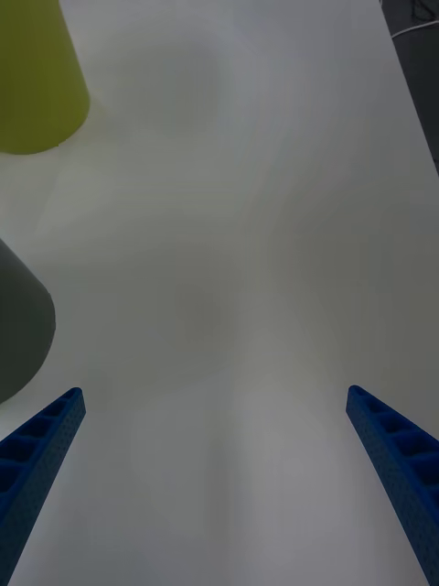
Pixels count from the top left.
<question>Tell me the distance from the viewpoint to the spot at (369,381). [mm] Return JSON.</question>
<answer>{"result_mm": 333}</answer>
<question>depth of the spot at (309,156)
[mm] Return JSON.</question>
<answer>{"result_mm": 438}</answer>
<question>What depth would a depth sensor at the camera report for the spot at (320,221)? [mm] Return JSON.</question>
<answer>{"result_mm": 401}</answer>
<question>Which is further off, the spot at (291,260) or the spot at (205,59)? Return JSON.</question>
<answer>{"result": "spot at (205,59)"}</answer>
<question>Work out how far the spot at (53,122) is from the camera's viewpoint. [mm] Return JSON.</question>
<answer>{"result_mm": 449}</answer>
<question>how far away is the spot at (147,159) from the camera in this shot
[mm] Return JSON.</question>
<answer>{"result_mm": 454}</answer>
<question>Calculate the distance from the spot at (291,260) to the spot at (53,122). [mm] Return JSON.</question>
<answer>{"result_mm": 344}</answer>
